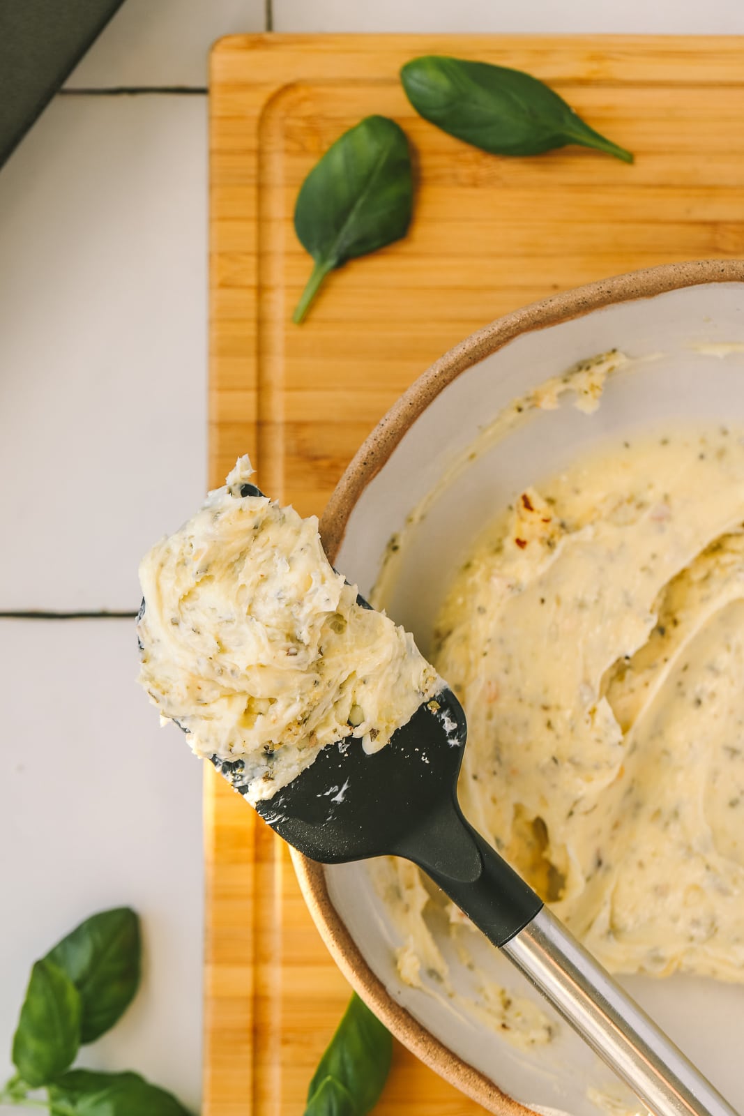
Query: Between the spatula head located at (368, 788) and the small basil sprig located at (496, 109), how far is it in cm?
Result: Approx. 20.5 cm.
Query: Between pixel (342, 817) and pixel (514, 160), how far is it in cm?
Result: Approx. 20.8 cm.
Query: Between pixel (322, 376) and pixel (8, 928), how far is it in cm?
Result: Approx. 21.1 cm.
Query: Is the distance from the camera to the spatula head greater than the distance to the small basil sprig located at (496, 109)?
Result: No.
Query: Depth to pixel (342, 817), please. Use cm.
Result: Approx. 38.1 cm.
